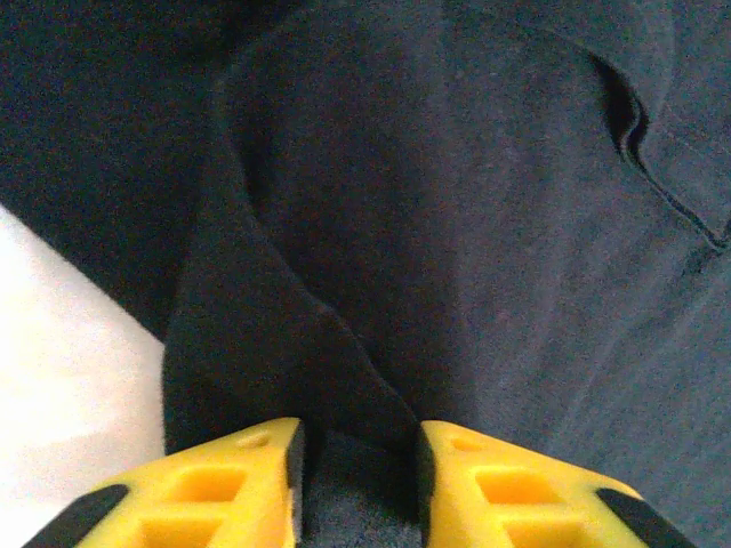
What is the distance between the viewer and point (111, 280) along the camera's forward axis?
74mm

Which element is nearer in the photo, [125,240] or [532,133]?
[125,240]

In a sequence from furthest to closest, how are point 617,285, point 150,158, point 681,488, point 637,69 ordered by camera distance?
point 681,488 → point 617,285 → point 637,69 → point 150,158

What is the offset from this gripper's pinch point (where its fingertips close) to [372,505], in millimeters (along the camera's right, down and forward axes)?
(2, 15, 3)

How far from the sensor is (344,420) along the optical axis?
0.092 meters

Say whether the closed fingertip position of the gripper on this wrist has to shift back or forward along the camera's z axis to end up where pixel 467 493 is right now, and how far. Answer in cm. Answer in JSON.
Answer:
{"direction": "back", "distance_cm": 3.1}

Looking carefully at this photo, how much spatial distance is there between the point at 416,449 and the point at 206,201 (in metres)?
0.066

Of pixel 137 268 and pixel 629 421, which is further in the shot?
pixel 629 421

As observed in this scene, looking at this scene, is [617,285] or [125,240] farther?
[617,285]

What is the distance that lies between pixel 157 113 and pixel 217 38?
0.052 ft

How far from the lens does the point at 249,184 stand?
8.0 cm

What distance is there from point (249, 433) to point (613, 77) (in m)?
0.117

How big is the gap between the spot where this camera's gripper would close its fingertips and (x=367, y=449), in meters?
0.005

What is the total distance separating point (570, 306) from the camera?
12.9 centimetres

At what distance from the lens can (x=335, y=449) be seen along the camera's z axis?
9.4 centimetres

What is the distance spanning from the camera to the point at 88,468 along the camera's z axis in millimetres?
81

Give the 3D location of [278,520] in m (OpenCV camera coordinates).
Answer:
(-0.012, 0.038, 0.069)

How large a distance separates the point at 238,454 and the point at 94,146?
0.177 ft

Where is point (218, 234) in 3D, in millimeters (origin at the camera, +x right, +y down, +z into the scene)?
(-24, -7, 76)

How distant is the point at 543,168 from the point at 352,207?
0.055 meters

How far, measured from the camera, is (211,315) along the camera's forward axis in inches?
3.10

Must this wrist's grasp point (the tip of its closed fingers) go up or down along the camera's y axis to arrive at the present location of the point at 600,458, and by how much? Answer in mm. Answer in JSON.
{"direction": "down", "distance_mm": 29}

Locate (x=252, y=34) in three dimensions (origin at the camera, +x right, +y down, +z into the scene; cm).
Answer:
(-1.8, -4.1, 7.5)

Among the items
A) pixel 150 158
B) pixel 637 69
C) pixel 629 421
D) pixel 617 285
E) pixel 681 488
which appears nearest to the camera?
pixel 150 158

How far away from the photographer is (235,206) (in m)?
0.078

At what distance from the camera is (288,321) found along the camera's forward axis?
82 mm

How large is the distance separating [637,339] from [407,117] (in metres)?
0.117
